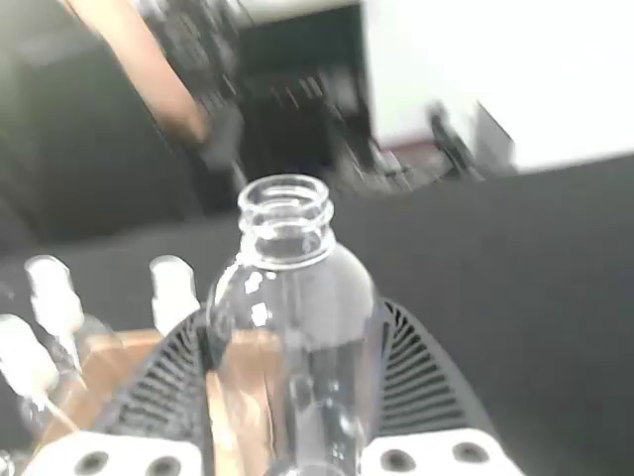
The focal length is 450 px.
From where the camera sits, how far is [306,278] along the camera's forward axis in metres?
0.103

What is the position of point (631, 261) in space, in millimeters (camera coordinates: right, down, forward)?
(248, 22, 349)

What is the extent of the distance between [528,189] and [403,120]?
5.013 ft

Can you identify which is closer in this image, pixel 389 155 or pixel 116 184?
pixel 116 184

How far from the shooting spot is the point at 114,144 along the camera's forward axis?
2.239 ft

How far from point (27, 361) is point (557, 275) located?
36.5cm

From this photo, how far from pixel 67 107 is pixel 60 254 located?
0.229 m

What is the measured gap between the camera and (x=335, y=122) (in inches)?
71.19

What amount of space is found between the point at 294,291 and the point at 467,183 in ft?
1.290

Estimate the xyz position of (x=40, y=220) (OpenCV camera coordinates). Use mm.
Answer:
(-413, -19, 686)

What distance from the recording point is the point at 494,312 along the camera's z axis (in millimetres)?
342

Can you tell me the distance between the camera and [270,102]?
1673mm

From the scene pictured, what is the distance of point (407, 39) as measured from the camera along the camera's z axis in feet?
5.491

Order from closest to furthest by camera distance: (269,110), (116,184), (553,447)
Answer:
(553,447) → (116,184) → (269,110)

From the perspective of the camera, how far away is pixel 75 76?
24.00 inches

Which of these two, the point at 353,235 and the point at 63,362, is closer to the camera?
the point at 63,362

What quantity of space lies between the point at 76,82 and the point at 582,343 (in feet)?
2.145

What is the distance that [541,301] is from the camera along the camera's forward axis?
1.116ft

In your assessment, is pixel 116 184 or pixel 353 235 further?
pixel 116 184

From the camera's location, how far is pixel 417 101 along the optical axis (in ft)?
5.973

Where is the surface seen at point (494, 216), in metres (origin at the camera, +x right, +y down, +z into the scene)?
(0.168, -0.015, 0.413)

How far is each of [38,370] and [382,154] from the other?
169.7 cm

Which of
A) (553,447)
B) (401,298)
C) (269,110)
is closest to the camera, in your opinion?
(553,447)
